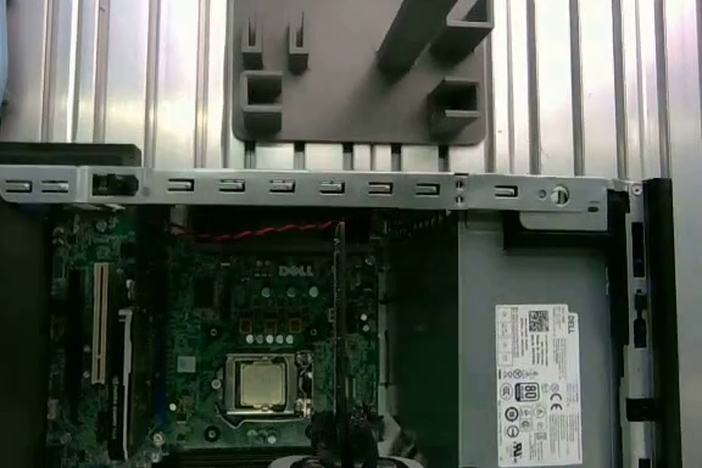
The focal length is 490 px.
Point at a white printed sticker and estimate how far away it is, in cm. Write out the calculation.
Position in the image: (538, 336)
Edge pixels: (536, 304), (540, 465)
Span in pixels = √((540 - 536)² + (465 - 304)²) = 161 px
Real span ≈ 7.8 cm
Distance = focal length · real span / span in pixels = 490 · 7.8 / 161 = 23.7 cm
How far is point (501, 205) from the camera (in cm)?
22.4
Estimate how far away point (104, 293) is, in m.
0.344
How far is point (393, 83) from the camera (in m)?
0.392
